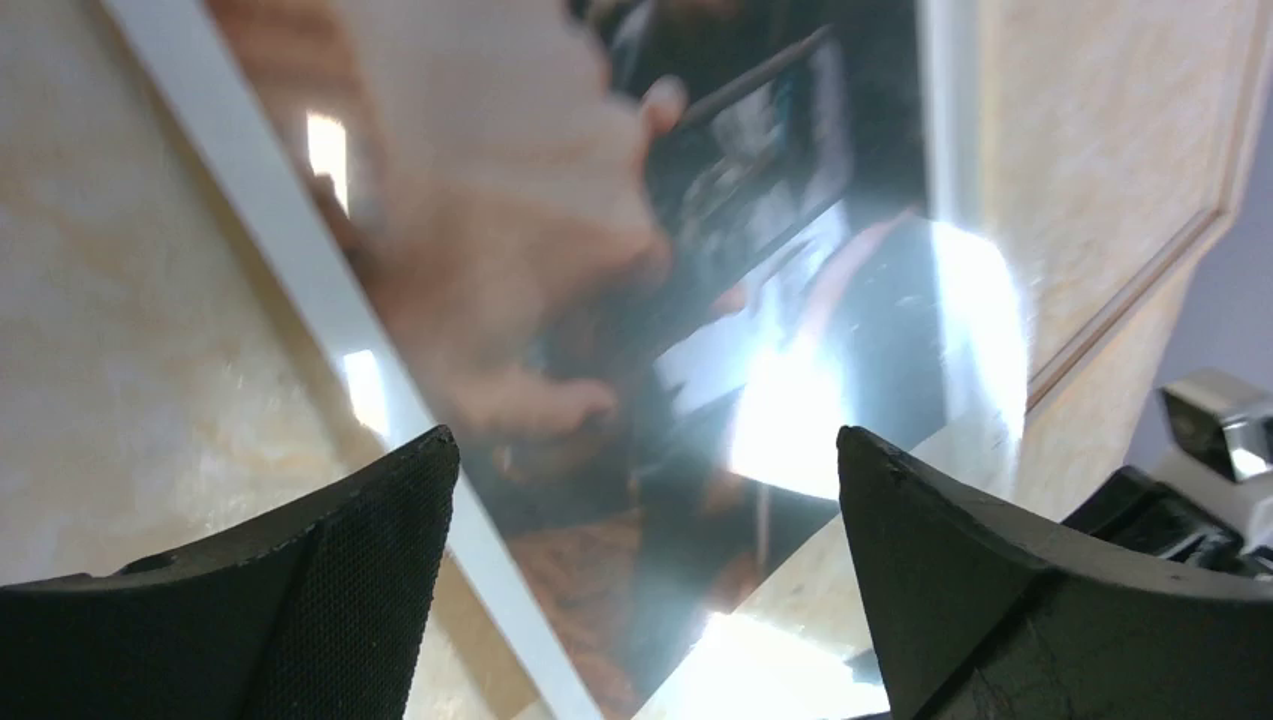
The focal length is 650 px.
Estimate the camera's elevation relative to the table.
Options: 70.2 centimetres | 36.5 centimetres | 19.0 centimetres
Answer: 19.0 centimetres
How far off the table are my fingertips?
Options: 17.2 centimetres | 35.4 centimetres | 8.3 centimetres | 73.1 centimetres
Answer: 8.3 centimetres
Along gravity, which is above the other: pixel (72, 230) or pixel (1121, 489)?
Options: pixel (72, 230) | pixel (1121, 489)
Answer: pixel (1121, 489)
